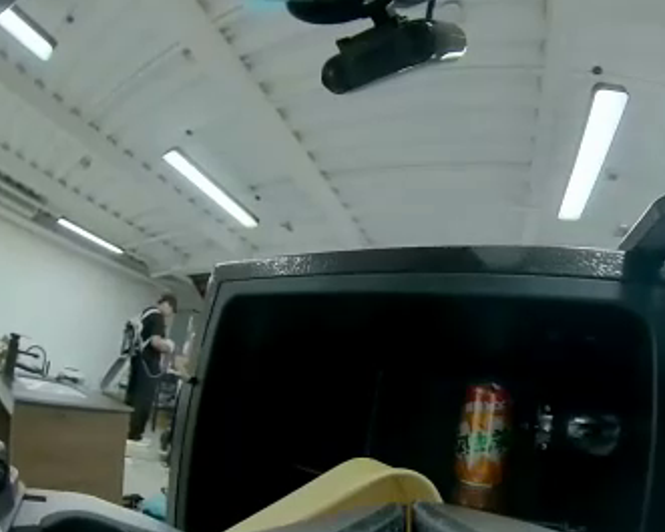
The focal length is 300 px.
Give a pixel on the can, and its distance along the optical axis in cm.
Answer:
(481, 428), 25.3 cm

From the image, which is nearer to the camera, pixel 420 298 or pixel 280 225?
pixel 420 298

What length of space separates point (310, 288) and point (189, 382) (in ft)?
0.472

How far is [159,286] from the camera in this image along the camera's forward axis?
6881 millimetres

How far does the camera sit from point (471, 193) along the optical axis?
318.6 centimetres

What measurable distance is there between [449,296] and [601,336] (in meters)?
0.106

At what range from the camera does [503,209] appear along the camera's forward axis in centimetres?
320.8

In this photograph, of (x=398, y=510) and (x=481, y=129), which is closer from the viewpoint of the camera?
(x=398, y=510)

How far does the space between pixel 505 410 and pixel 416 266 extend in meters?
0.197

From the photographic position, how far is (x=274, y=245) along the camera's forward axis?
17.683 feet

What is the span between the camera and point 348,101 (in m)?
2.637

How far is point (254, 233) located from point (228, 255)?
1.064 m

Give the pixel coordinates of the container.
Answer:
(322, 510)

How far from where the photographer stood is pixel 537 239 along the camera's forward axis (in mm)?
3377

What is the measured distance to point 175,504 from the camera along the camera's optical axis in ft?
0.693

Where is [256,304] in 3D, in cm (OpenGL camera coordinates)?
(-6.7, -3.1, -26.7)

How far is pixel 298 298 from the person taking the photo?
0.240 metres

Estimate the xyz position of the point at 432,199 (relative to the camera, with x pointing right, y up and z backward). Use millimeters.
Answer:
(1136, 808, -3480)

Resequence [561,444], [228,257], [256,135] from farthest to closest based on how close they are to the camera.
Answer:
[228,257] > [256,135] > [561,444]
